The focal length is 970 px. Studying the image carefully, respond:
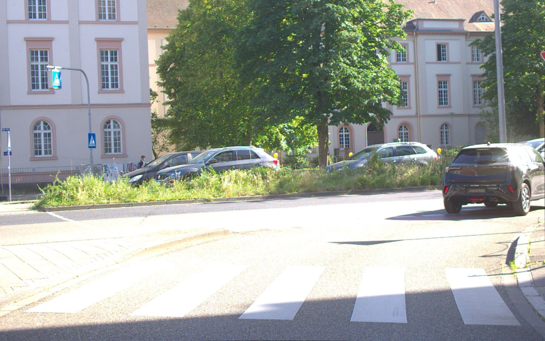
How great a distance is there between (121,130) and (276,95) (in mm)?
11467

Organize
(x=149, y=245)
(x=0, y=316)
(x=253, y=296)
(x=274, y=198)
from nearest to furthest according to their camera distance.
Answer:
(x=0, y=316) → (x=253, y=296) → (x=149, y=245) → (x=274, y=198)

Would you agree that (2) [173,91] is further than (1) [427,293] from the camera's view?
Yes

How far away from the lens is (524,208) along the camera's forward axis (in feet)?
65.9

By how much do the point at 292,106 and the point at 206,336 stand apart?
4231 centimetres

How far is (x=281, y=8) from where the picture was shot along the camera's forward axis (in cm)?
5149

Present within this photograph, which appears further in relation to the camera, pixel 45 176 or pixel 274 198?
pixel 45 176

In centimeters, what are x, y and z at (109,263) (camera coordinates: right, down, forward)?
(-215, 127, 1297)

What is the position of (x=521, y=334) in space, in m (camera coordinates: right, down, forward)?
(2.14, 1.41, 8.27)

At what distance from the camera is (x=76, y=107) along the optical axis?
56719 millimetres

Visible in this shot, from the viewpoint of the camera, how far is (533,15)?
56.5 meters

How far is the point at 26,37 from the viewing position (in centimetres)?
5585

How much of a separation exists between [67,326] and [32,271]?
3878mm

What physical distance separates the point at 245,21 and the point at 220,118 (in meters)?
5.87

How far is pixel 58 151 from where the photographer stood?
2420 inches

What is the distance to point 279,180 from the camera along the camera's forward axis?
29.2 metres

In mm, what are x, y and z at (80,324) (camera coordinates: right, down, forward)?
(-1685, 1378, 8608)

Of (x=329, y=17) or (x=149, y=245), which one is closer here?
(x=149, y=245)

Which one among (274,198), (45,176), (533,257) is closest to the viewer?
(533,257)

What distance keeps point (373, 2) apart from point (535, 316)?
45948 mm

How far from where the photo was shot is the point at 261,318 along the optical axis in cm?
905

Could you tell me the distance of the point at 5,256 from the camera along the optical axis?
46.6ft

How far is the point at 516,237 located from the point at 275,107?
40660 millimetres
